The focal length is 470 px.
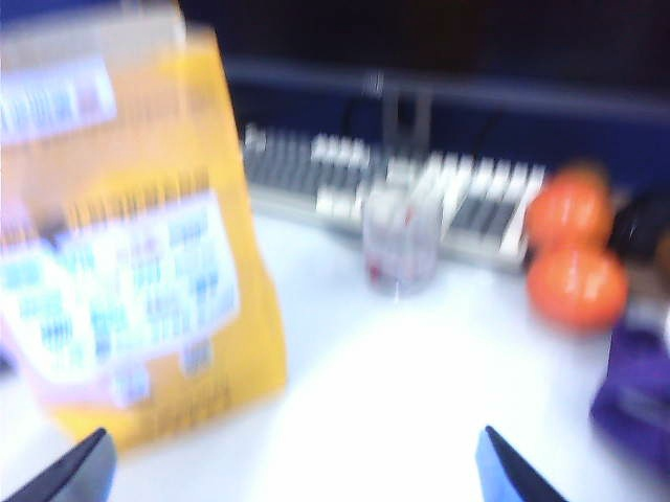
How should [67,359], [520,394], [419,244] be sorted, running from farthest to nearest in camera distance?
[419,244] > [520,394] > [67,359]

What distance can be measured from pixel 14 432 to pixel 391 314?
328mm

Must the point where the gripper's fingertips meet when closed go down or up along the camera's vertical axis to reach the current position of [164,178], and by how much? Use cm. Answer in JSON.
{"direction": "up", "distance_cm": 7.3}

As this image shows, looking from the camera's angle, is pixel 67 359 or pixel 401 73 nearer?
pixel 67 359

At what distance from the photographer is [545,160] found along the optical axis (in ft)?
1.902

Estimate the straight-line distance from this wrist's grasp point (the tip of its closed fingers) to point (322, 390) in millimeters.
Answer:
304

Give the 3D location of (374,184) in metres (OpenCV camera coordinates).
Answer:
(0.041, -0.080, 0.586)

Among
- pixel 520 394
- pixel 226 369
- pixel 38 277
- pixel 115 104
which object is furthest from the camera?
pixel 520 394

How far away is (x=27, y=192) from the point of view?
213 mm

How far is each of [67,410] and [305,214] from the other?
350 millimetres

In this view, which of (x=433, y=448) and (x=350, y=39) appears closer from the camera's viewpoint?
(x=433, y=448)

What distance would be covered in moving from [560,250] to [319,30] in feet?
1.047

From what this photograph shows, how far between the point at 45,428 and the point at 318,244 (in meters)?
0.318

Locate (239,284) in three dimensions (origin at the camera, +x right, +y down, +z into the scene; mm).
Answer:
(-63, 22, 296)

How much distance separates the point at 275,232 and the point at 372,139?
0.689 feet

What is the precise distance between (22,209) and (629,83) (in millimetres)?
429

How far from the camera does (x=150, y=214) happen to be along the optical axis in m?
0.243

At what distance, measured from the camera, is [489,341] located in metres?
0.422

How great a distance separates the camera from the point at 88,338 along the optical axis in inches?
10.42

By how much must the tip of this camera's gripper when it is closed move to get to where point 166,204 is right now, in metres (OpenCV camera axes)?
(-0.080, -0.060, 0.148)

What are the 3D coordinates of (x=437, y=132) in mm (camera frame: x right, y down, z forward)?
(125, -152, 619)

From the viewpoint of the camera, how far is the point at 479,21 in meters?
0.413

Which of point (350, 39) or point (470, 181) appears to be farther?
point (470, 181)

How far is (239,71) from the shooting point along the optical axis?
0.571m

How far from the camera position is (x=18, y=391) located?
16.10 inches

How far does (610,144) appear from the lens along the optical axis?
0.539 meters

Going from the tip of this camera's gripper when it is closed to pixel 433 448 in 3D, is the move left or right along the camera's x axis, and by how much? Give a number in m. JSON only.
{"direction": "right", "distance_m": 0.075}
